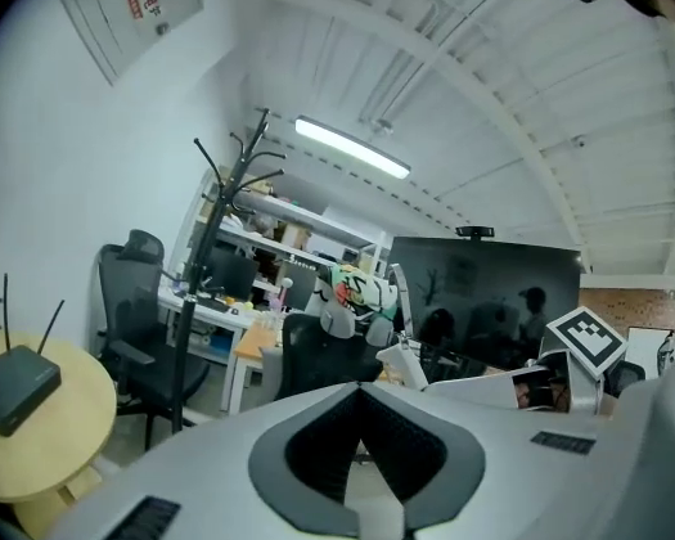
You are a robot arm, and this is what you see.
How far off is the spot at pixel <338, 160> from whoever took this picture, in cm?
261.6 centimeters
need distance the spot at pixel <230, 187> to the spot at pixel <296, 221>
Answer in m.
1.776 meters
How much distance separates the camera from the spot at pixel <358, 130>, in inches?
77.4 inches
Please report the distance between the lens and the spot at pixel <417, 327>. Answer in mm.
1170 millimeters
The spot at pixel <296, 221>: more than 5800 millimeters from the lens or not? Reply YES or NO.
NO
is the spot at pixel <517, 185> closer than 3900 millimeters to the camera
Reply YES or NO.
YES
